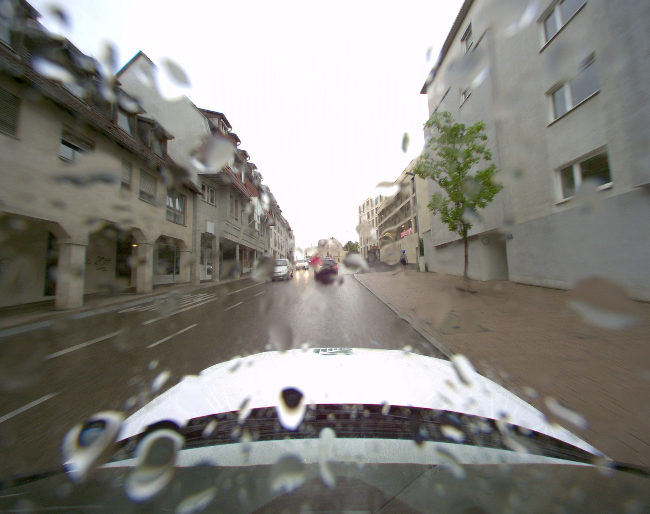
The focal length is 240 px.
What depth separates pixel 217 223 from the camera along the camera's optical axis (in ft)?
60.9

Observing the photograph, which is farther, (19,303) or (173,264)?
(173,264)

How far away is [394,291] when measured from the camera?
1012 centimetres

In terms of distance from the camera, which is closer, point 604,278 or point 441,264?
point 604,278

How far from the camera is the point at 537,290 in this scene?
8029 mm

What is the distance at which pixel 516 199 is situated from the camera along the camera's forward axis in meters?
9.94

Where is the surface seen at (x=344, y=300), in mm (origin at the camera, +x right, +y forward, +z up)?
(535, 8637, -1570)

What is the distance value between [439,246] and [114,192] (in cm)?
1818

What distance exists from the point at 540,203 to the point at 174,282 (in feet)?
67.7

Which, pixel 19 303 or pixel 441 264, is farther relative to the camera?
pixel 441 264

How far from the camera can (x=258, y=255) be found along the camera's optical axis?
33.8m

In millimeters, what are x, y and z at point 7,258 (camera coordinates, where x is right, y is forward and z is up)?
(-11983, 9053, -116)

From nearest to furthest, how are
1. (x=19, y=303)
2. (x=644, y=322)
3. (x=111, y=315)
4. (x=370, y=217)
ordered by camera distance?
(x=644, y=322), (x=111, y=315), (x=19, y=303), (x=370, y=217)

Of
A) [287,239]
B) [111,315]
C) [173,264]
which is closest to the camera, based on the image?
[111,315]

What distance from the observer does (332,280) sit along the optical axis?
52.9ft

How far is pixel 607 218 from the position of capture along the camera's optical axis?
6702mm

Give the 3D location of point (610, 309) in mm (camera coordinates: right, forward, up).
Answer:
(6223, 5394, -1187)

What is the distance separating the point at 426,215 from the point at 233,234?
78.1 ft

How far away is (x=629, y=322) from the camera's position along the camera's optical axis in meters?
4.56

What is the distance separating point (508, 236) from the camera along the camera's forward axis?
10452 millimetres

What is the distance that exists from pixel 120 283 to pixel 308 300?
1234cm

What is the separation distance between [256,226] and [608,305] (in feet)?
77.3

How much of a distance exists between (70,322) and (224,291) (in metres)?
5.70
